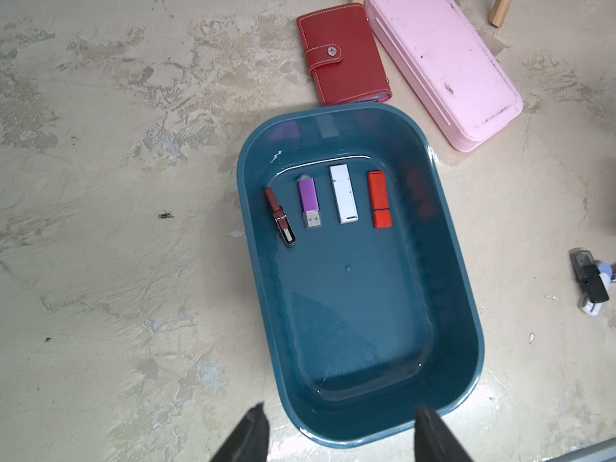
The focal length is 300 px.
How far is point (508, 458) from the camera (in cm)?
29.2
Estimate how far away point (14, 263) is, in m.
0.26
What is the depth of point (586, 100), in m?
0.38
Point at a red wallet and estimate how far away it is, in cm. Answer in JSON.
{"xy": [341, 53], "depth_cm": 31.6}
